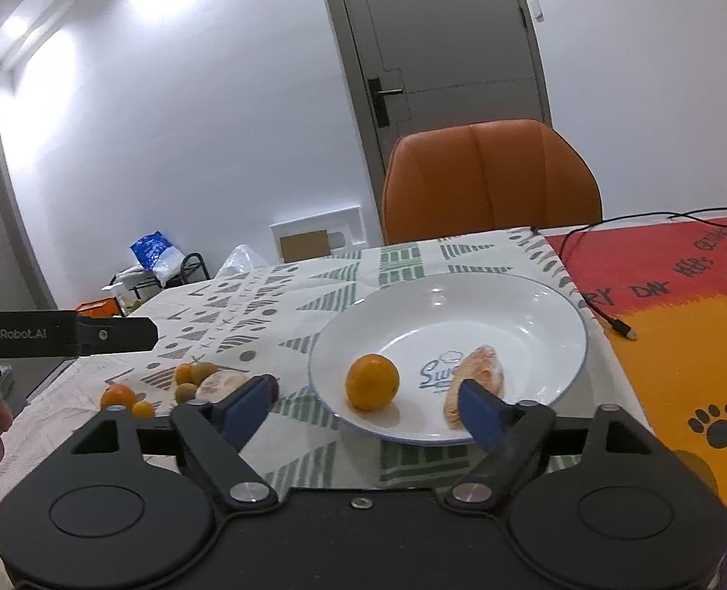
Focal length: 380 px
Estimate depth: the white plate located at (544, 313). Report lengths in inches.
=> I'd say 11.1 inches.
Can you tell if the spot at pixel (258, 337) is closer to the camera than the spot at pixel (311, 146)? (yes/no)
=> Yes
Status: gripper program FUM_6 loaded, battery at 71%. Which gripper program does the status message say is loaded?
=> The loaded gripper program is FUM_6.
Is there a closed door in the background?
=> Yes, a grey one.
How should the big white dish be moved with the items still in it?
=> Keep it level and move slowly.
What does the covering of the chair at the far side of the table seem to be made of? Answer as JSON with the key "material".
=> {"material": "leather or imitation leather"}
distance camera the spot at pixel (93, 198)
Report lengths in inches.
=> Depth: 75.0 inches.
